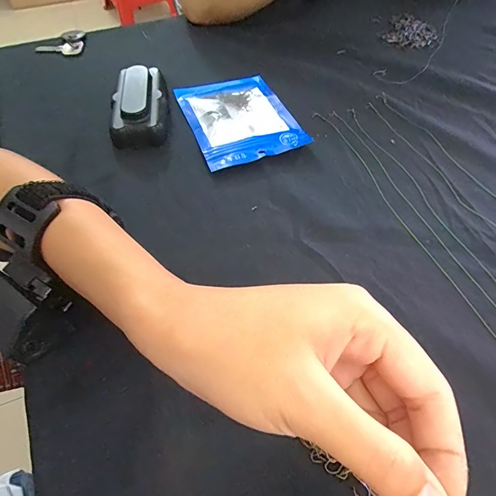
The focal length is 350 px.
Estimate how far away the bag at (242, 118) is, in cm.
34.9
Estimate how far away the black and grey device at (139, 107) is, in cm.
34.4
